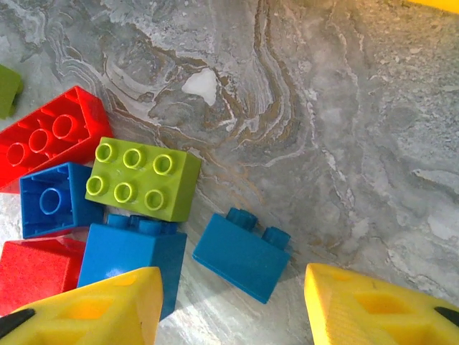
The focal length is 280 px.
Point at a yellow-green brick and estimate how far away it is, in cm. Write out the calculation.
Position in the image: (144, 178)
Opposite edges: (93, 165), (194, 191)
Size in the image = √((194 − 93)² + (191 − 165)²) = 104 px
True size ≈ 5.0 cm
Depth = focal length × true size / size in the image = 280 × 5.0 / 104 = 13.5 cm
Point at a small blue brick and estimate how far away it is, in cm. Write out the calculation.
Position in the image: (240, 255)
Opposite edges: (204, 229), (281, 272)
Size in the image = √((281 − 204)² + (272 − 229)²) = 88 px
True size ≈ 3.1 cm
Depth = focal length × true size / size in the image = 280 × 3.1 / 88 = 9.9 cm
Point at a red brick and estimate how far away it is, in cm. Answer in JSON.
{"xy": [50, 132], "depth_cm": 14.7}
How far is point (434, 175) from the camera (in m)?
0.116
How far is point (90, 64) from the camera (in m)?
0.173
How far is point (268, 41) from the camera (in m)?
0.145
